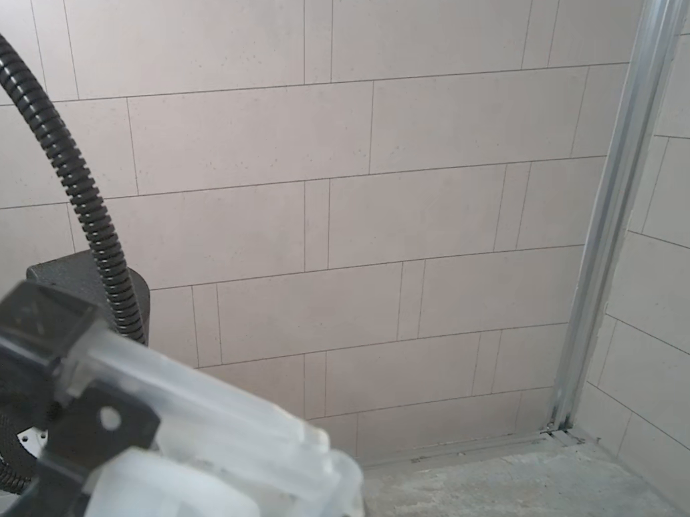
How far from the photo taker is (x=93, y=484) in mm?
65

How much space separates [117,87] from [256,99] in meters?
0.179

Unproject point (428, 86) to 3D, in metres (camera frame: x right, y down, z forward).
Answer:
(0.102, -0.215, 0.662)

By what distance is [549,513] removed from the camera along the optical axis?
0.715 m

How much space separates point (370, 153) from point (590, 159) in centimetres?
33.5

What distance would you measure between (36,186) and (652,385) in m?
0.910

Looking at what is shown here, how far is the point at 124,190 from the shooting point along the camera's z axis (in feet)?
1.825

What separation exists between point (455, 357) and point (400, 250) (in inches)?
8.53

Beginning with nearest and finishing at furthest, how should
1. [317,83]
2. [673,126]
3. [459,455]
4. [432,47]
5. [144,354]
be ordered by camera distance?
[144,354] < [317,83] < [432,47] < [673,126] < [459,455]

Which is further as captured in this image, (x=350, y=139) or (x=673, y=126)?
(x=673, y=126)

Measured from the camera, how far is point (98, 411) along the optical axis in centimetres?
7.0

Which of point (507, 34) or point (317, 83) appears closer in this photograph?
point (317, 83)

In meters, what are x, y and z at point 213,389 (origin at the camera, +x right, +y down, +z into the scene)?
(-0.025, 0.023, 0.081)

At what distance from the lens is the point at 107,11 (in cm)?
49.1

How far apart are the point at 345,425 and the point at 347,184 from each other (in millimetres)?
393

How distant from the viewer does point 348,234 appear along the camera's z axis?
0.690 m

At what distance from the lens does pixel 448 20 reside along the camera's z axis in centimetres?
64.4

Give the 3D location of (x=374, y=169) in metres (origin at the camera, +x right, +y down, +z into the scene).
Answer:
(0.033, -0.115, 0.673)

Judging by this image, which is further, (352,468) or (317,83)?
(317,83)

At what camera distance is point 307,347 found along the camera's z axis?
2.383 feet

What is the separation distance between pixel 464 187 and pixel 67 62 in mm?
568

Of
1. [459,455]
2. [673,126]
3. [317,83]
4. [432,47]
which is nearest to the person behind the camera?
[317,83]

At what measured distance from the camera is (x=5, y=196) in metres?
0.501
